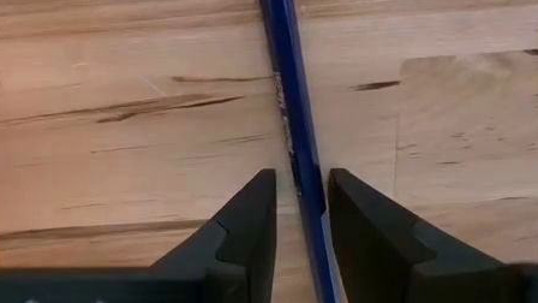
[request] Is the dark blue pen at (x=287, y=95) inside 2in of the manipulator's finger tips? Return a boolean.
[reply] True
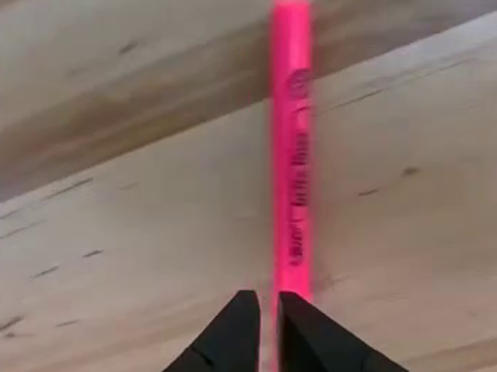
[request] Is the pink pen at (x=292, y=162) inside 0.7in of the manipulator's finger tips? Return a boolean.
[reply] False
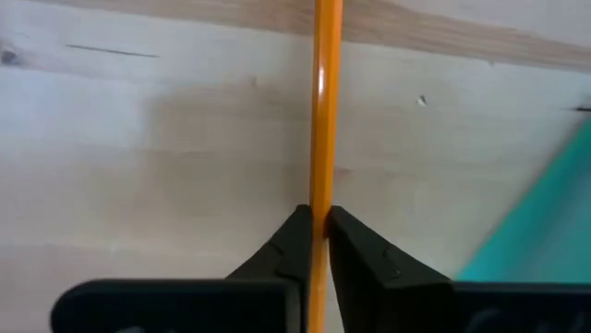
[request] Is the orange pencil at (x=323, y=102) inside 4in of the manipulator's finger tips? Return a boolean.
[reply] True
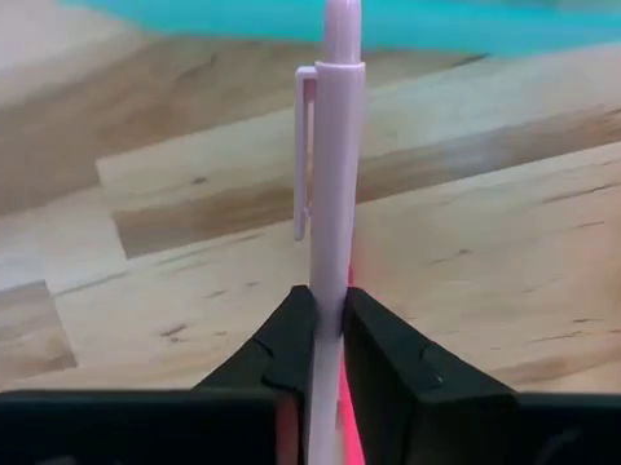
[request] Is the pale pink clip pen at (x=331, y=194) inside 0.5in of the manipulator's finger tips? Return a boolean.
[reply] False
